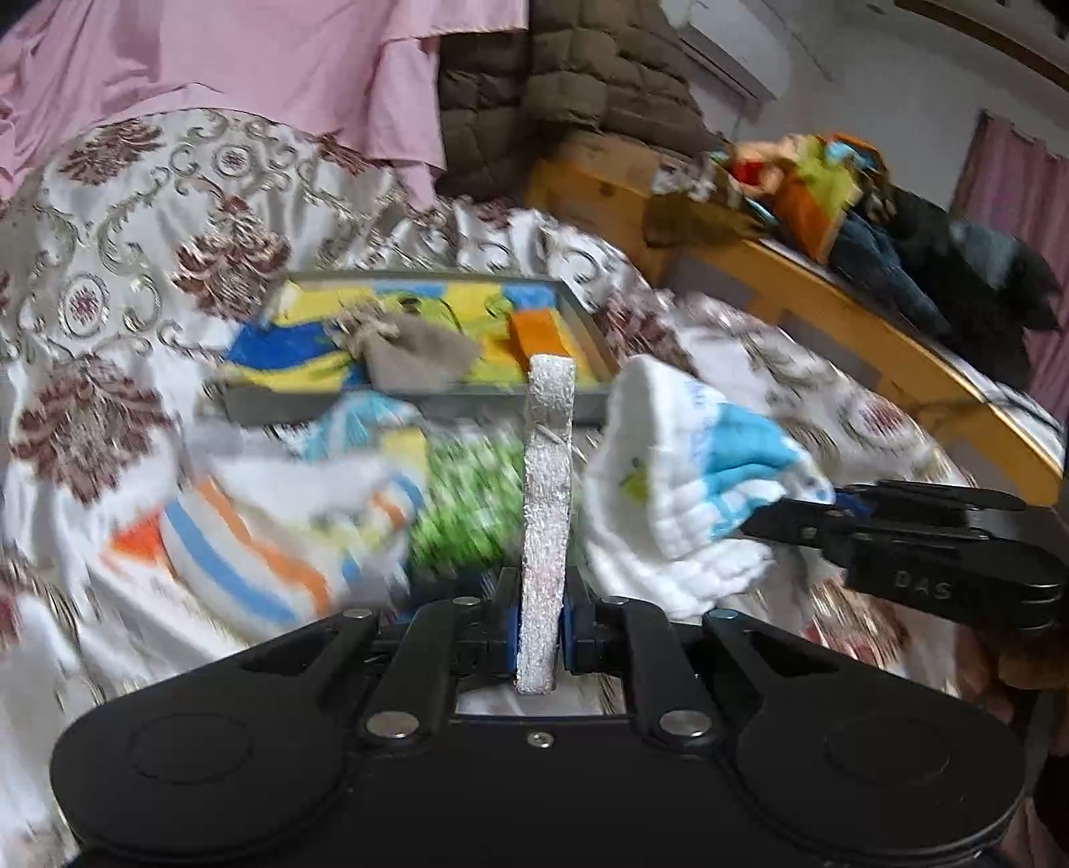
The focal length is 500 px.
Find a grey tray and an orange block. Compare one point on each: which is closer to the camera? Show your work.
Grey tray: at (427, 404), depth ≈ 38.5 cm
Orange block: at (541, 337), depth ≈ 47.8 cm
Depths: 38.5 < 47.8
Closer: grey tray
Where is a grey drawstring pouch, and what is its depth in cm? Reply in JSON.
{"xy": [418, 356], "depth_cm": 43.4}
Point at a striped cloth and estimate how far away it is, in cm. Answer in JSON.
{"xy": [266, 534], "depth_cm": 20.6}
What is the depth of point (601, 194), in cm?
68.3
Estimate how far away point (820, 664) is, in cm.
7.1
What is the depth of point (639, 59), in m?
0.716
